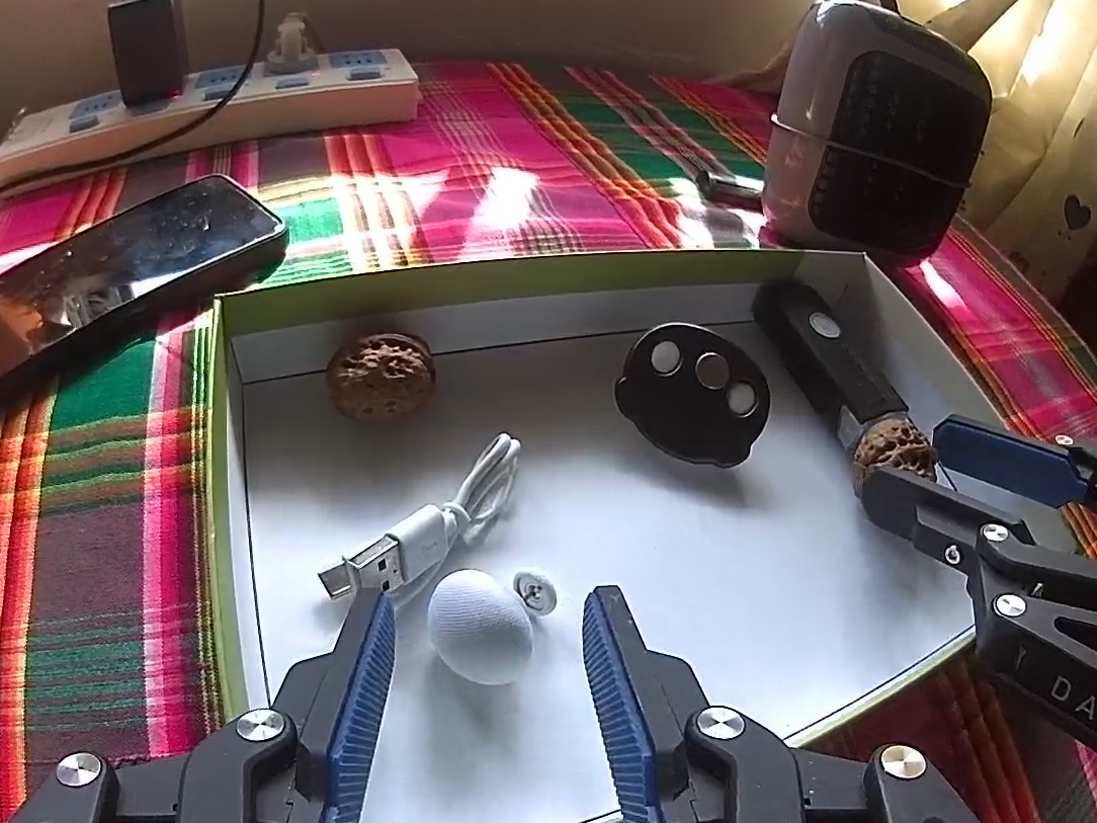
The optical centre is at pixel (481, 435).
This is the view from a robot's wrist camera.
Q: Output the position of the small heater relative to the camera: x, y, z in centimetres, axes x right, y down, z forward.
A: (18.2, -13.8, 22.4)
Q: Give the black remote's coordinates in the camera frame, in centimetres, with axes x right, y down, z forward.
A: (11.7, -2.7, 18.7)
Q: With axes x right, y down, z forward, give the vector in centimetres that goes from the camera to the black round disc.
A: (6.1, -1.5, 17.4)
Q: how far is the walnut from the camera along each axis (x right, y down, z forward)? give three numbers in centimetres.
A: (-2.7, -1.8, 16.1)
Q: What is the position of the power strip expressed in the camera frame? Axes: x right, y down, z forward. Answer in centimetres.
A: (-7.6, -19.0, 30.0)
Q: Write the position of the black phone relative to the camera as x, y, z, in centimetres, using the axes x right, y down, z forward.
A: (-14.8, -6.0, 19.6)
